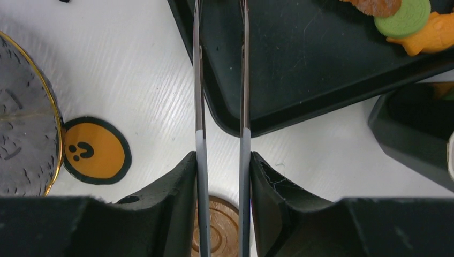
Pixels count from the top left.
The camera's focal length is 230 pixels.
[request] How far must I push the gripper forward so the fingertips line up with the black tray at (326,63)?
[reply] That'd be 12.2 cm.
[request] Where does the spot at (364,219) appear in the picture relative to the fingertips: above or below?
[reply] In the picture, the spot at (364,219) is below the fingertips.
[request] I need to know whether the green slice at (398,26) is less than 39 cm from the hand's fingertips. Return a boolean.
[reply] True
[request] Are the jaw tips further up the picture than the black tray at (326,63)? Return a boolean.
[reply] False.
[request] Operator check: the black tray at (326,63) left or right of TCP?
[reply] The answer is right.
